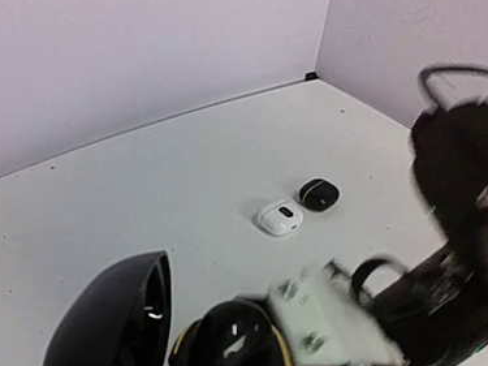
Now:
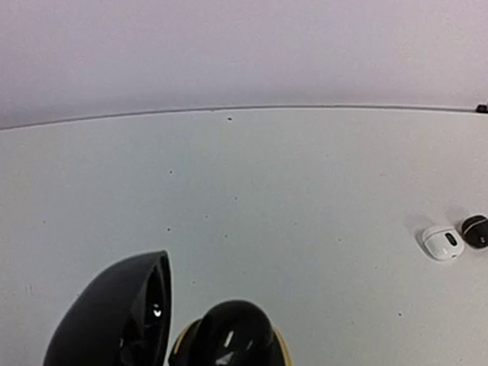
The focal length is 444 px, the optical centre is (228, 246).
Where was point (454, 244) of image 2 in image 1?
[291, 215]
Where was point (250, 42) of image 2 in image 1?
[52, 88]
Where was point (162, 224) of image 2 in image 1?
[4, 285]
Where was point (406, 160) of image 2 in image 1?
[233, 150]
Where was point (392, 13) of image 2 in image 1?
[184, 16]
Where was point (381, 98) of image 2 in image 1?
[202, 98]
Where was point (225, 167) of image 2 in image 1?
[54, 213]
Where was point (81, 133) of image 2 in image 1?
out of view
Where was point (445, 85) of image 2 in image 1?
[264, 65]
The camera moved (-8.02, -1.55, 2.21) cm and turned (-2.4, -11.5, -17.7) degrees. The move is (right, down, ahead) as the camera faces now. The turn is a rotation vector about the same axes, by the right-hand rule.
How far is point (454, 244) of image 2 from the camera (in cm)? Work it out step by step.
Same point in image 1: (291, 215)
Lens distortion: too large to triangulate
Depth by eye ≈ 48.1 cm
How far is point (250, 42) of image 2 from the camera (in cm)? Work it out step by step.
Same point in image 1: (52, 88)
Lens distortion: too large to triangulate
Depth by eye ≈ 55.9 cm
